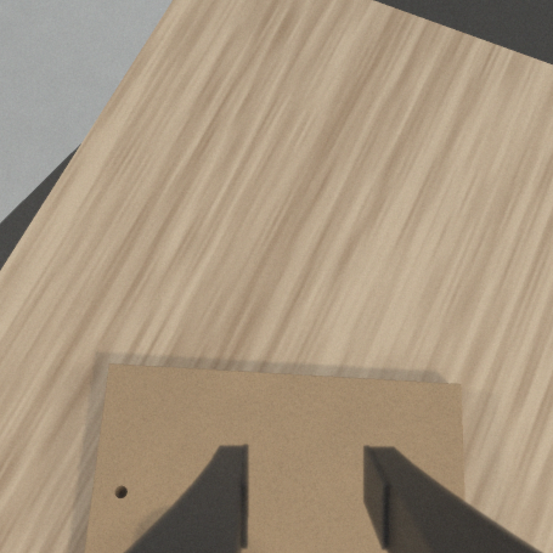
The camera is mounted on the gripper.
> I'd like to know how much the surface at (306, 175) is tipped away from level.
about 0°
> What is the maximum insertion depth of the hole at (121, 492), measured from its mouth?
about 0.012 metres
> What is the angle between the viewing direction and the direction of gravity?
about 22°
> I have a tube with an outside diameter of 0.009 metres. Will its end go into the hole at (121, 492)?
no
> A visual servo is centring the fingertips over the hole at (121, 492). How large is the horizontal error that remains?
about 0.086 metres
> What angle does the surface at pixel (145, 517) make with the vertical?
about 90°
